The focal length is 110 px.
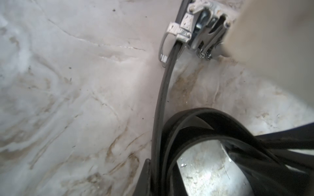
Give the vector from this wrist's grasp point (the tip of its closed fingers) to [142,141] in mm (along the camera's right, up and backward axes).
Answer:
(-11, 16, -7)

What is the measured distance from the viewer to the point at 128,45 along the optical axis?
11.4 cm

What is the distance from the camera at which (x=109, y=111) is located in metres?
0.10

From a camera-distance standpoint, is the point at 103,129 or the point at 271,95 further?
the point at 271,95

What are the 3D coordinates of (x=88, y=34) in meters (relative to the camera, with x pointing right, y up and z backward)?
(-0.066, 0.063, -0.110)

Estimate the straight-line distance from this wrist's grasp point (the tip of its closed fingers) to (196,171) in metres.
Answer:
0.04

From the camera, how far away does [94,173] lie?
0.09m

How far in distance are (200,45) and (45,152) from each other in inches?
6.51

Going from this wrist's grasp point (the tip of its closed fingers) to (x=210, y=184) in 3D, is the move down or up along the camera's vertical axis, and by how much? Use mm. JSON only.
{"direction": "down", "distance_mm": 22}

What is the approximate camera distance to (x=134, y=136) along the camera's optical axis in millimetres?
102

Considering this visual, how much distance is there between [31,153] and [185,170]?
13.2 centimetres

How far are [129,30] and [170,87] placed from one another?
2.80 inches

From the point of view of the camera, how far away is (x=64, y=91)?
10.0 centimetres

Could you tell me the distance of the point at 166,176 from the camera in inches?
2.69

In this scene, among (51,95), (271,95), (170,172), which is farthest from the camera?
(271,95)

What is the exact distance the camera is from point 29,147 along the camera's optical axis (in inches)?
3.57

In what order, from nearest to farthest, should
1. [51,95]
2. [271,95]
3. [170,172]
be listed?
[170,172] < [51,95] < [271,95]

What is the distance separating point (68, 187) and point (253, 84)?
0.20m

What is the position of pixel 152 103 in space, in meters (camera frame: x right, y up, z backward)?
(-0.003, -0.001, -0.108)

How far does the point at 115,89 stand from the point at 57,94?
50mm

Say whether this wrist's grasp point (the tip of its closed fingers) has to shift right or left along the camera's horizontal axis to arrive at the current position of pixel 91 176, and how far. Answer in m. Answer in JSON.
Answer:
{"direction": "left", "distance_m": 0.054}

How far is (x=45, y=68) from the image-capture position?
101 mm

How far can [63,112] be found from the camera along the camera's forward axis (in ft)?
0.32

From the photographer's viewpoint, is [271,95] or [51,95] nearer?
[51,95]

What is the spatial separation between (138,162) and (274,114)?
0.16 metres

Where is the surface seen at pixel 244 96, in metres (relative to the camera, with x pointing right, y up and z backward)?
(0.099, 0.005, -0.122)
